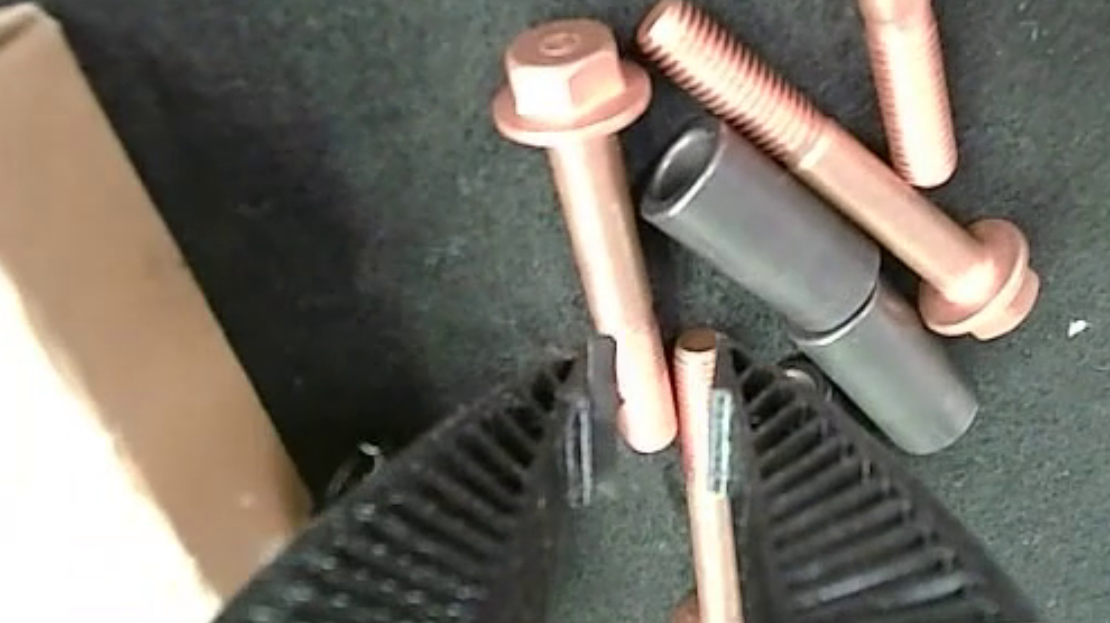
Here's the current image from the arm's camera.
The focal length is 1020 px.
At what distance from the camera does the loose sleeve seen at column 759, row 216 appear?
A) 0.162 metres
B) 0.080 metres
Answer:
A) 0.162 metres
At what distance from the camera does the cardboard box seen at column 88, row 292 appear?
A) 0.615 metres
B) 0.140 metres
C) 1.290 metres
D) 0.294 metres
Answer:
B) 0.140 metres
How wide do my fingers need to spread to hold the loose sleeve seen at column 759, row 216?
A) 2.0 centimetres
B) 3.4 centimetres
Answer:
A) 2.0 centimetres
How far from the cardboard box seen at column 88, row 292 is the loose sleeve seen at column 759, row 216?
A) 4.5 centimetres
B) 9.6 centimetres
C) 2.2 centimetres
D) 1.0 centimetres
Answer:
B) 9.6 centimetres
